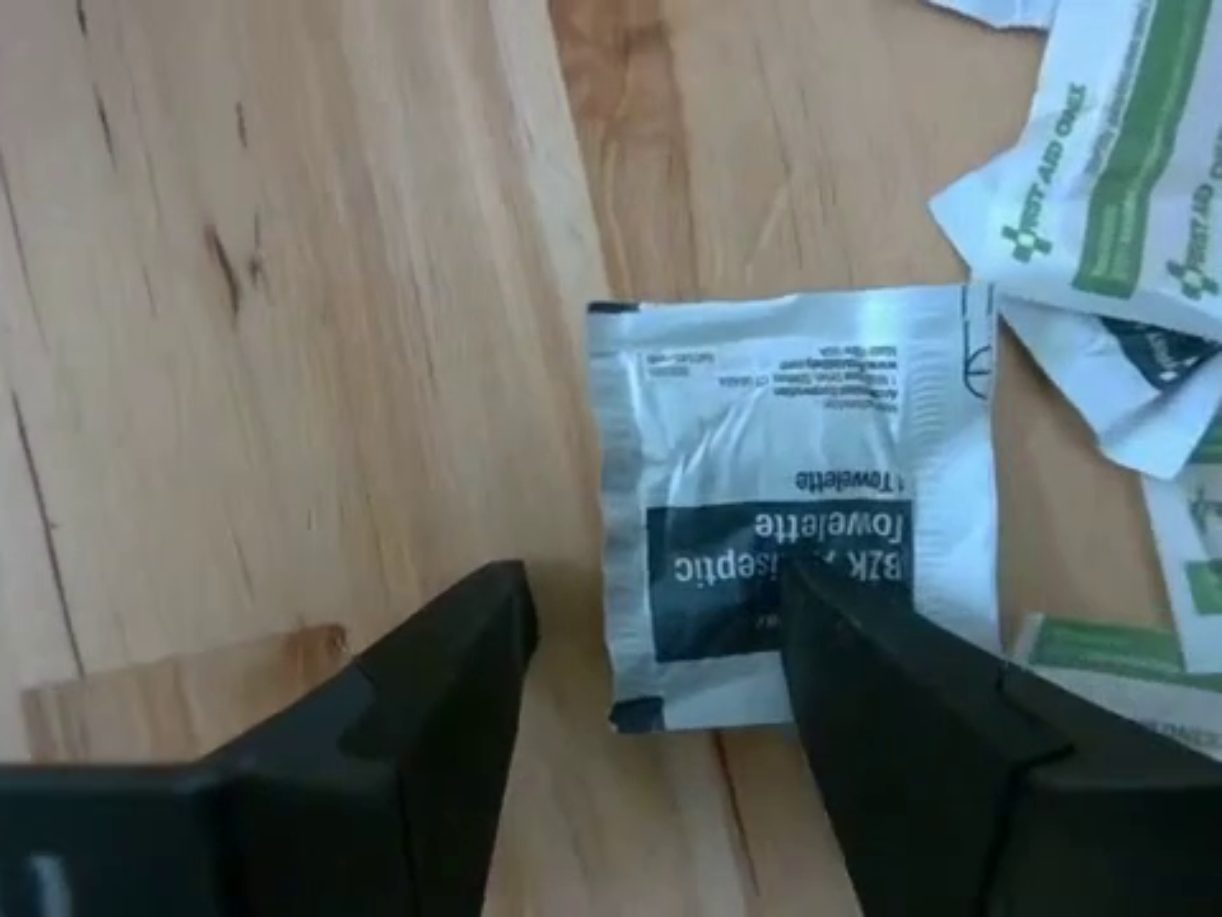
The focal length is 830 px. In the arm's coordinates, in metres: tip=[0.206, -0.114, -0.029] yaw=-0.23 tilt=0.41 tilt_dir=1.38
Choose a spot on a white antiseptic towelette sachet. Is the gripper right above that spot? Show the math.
White antiseptic towelette sachet: pixel (800, 505)
Where the gripper would land: (661, 609)
Offset right in the image ≈ 0.014 m
Offset up in the image ≈ 0.014 m
Image right, in the arm's axes = (cos(yaw), sin(yaw)) = (cos(-0.23), sin(-0.23)) = (0.974, -0.228)
Image up, in the arm's axes = (-sin(yaw), cos(yaw)) = (0.228, 0.974)
Move = offset right · image right + offset up · image up = 0.014 · (0.974, -0.228) + 0.014 · (0.228, 0.974) = (0.017, 0.010) m
New position = tip + move = (0.206, -0.114) + (0.017, 0.010) = (0.223, -0.104) m
Distance to move = √(0.017² + 0.010²) = 0.01972 m
Lined up (within 0.02 m)? 0.01972 < 0.02, so yes
